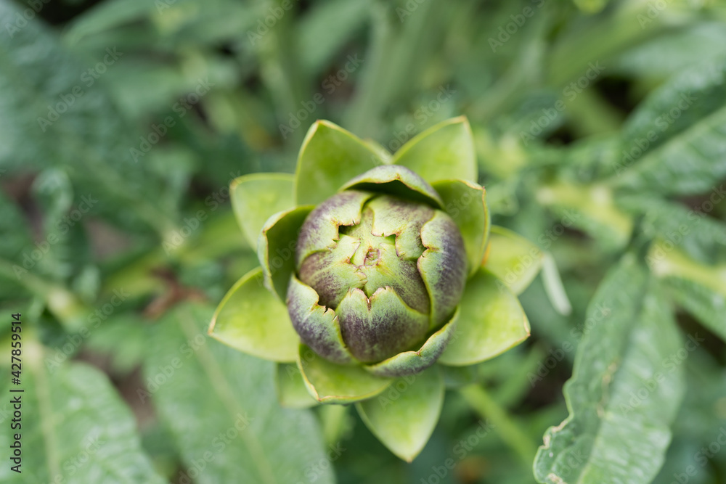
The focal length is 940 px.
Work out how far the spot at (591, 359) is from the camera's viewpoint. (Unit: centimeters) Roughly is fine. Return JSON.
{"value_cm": 28}

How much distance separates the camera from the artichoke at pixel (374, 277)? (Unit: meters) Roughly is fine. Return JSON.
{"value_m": 0.25}

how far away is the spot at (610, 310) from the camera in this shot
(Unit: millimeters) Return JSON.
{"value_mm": 295}

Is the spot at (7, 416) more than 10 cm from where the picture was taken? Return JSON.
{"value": true}

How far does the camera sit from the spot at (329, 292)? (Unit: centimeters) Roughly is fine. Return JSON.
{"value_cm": 26}

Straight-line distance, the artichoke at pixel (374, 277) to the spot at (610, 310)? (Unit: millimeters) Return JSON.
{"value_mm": 87}

